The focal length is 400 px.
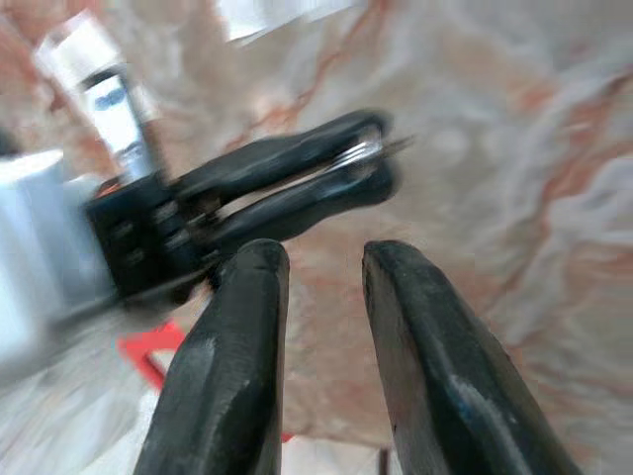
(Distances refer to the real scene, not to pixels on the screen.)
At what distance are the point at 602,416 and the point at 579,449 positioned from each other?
0.242 feet

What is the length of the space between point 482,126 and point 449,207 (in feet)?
0.236

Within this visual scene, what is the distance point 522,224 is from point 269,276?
28.5 centimetres

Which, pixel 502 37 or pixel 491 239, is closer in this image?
pixel 502 37

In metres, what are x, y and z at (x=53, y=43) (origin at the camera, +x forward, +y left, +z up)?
(0.391, 0.259, 0.185)

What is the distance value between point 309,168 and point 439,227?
0.743 feet

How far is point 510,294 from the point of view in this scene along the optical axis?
0.348m

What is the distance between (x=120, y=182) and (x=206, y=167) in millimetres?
29

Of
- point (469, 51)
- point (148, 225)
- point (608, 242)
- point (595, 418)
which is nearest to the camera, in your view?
point (148, 225)

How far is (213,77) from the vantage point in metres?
0.338

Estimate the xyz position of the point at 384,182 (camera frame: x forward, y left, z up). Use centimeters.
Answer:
(13.9, -2.4, 1.7)

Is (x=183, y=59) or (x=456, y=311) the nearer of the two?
(x=456, y=311)

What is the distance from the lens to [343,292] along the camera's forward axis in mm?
436

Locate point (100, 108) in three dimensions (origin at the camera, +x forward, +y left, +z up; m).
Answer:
(0.134, 0.073, 0.041)

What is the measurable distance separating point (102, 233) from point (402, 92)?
0.745 feet

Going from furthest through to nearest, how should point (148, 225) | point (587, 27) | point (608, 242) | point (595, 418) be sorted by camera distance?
point (595, 418), point (608, 242), point (587, 27), point (148, 225)

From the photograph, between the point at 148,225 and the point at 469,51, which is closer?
the point at 148,225

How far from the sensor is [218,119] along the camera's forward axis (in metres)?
0.363

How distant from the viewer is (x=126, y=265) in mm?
123

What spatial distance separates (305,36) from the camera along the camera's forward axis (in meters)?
0.285

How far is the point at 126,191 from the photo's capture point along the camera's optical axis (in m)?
0.122

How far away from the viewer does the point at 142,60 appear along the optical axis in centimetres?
35.9

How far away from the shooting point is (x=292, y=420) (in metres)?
0.703
